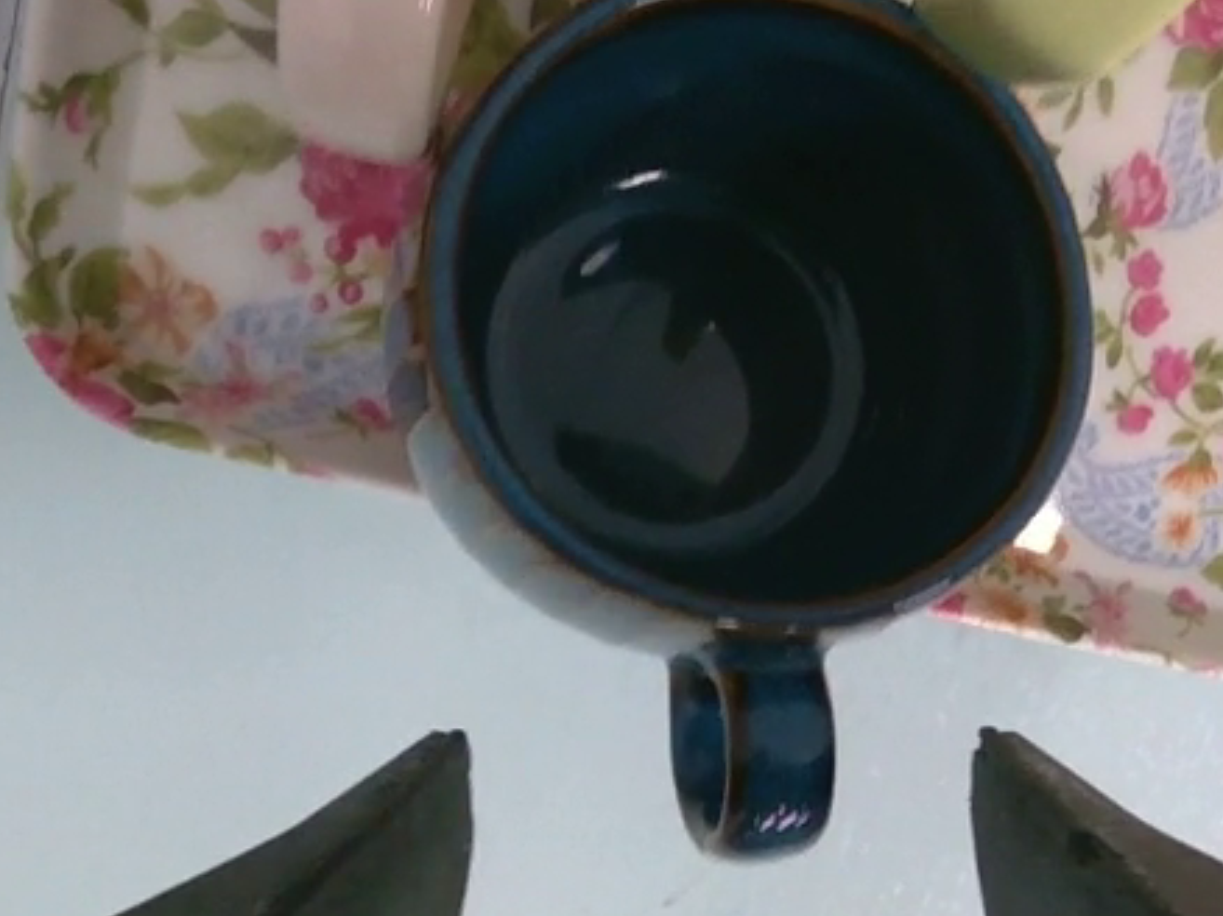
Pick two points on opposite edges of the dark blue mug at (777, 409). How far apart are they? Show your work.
True span ≈ 7.2 cm
Opposite edges: (436, 178), (991, 554)
Span in the image = sqrt((991 - 436)^2 + (554 - 178)^2) = 670 px
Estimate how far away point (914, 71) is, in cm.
13.2
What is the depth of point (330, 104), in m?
0.129
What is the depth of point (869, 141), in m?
0.145
